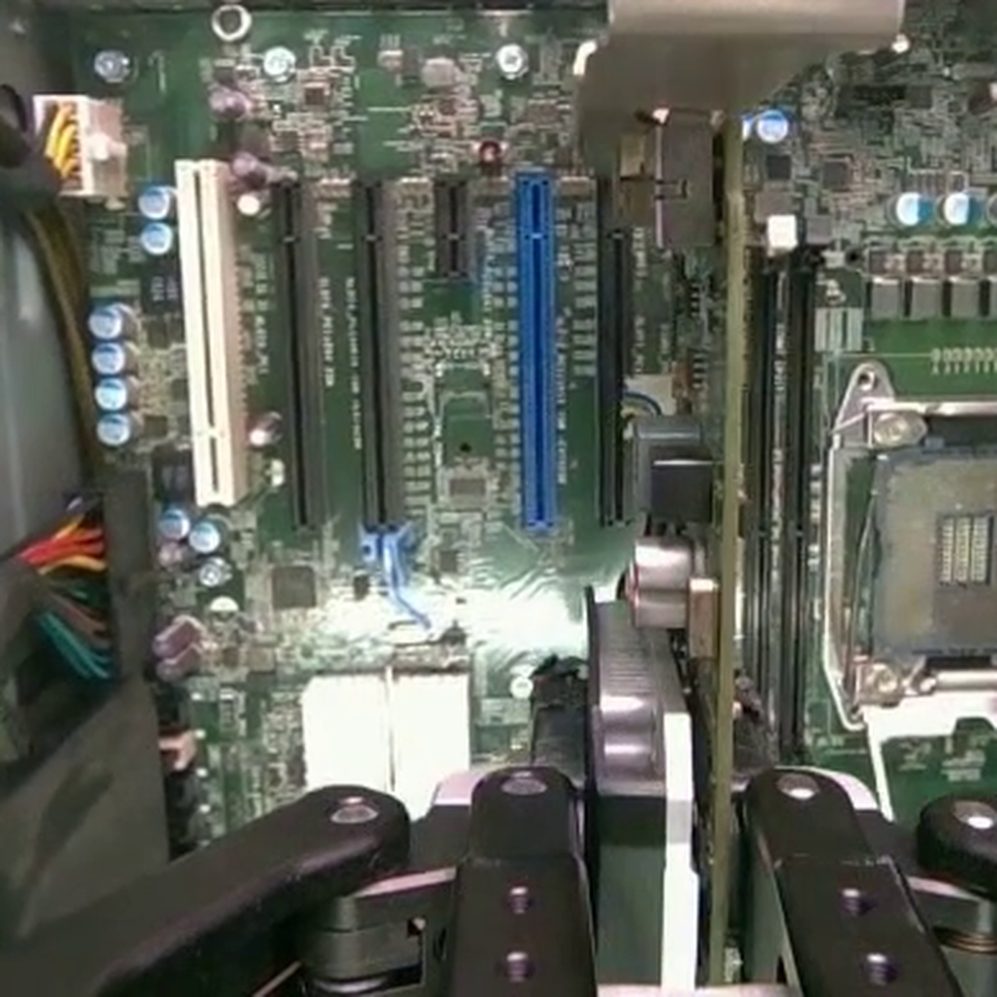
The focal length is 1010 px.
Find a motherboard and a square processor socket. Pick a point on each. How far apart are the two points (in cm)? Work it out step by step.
Motherboard: pixel (403, 342), depth: about 26.3 cm
Square processor socket: pixel (962, 562), depth: about 27.5 cm
Offset in the image plane: about 16.2 cm
Depth offset = 27.5 - 26.3 = 1.2 cm
Distance = sqrt(offset in the image plane^2 + depth offset^2) = sqrt(16.2^2 + 1.2^2) = 16.2 cm
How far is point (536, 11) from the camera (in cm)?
25.3
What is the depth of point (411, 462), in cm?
26.6
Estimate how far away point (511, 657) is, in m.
0.28
